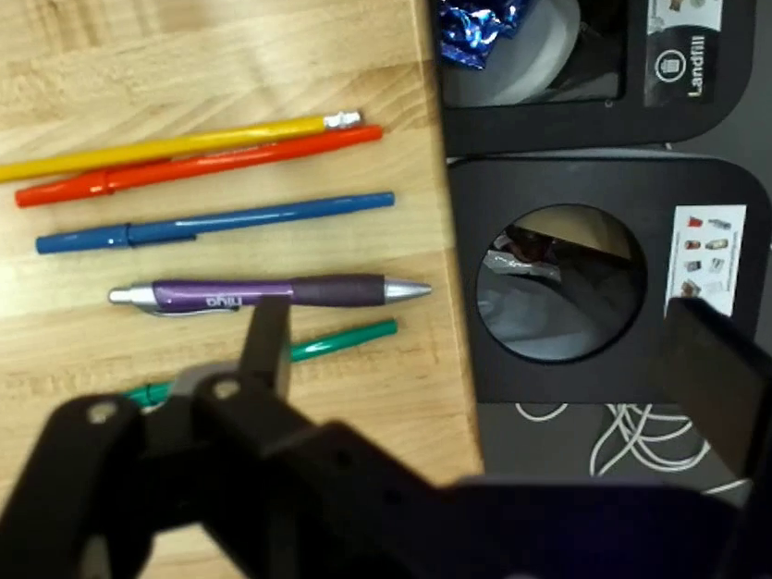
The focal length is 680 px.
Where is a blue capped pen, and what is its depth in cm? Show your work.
Pixel: (224, 218)
Edges: (36, 247), (394, 202)
Apparent size = √((394 − 36)² + (247 − 202)²) = 361 px
Physical size ≈ 15.2 cm
Depth = focal length × physical size ÷ apparent size = 680 × 15.2 ÷ 361 = 28.6 cm
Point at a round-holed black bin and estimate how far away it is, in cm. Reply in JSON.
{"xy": [592, 382], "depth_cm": 86.2}
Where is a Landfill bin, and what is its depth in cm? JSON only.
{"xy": [545, 127], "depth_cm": 77.0}
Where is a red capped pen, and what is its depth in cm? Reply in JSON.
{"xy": [224, 161], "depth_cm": 27.8}
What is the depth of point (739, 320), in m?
0.824
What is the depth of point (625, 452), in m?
1.524
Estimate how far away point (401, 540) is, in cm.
7.6
